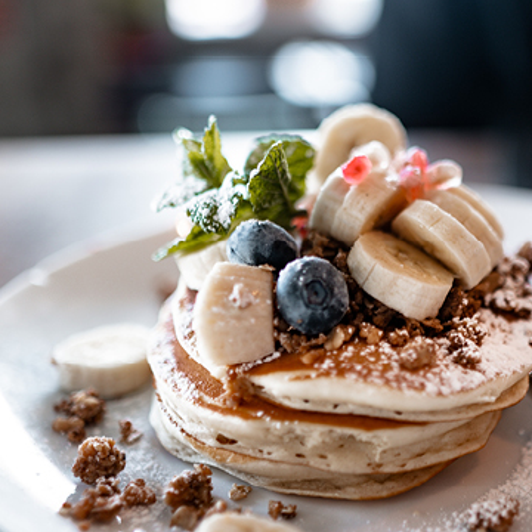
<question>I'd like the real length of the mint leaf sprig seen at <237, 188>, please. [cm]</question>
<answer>It measures roughly 5.9 centimeters.</answer>
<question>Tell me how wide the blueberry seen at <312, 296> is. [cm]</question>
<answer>Approximately 2.0 centimeters.</answer>
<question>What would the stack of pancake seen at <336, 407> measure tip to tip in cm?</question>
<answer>Best guess, 10.7 centimeters.</answer>
